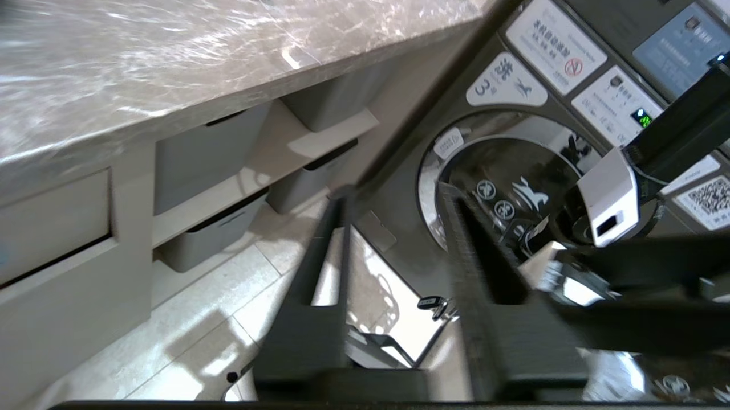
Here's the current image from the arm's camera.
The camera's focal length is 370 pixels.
From the look of it, point (707,179) is 73cm from the camera.
The depth of point (307,180) is 114cm.
The distance of point (707,179) from point (69,21) is about 104cm.
The depth of point (558,149) is 87cm.
Between point (69,21) and point (575,132), the lens is nearest to point (69,21).
